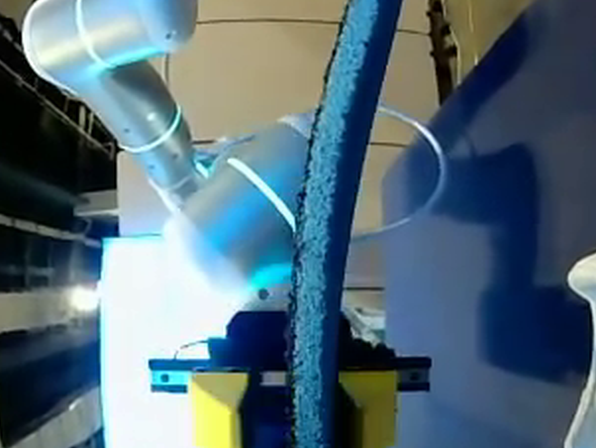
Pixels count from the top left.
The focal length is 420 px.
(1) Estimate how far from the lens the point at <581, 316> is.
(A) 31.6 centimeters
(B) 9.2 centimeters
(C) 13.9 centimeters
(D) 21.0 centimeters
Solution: (A)
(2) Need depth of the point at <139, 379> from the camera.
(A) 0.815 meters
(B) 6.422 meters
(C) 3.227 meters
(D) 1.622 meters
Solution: (D)
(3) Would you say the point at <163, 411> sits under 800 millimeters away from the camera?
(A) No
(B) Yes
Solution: (A)
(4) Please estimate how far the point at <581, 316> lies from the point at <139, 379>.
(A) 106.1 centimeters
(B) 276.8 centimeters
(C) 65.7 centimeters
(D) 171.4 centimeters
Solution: (D)
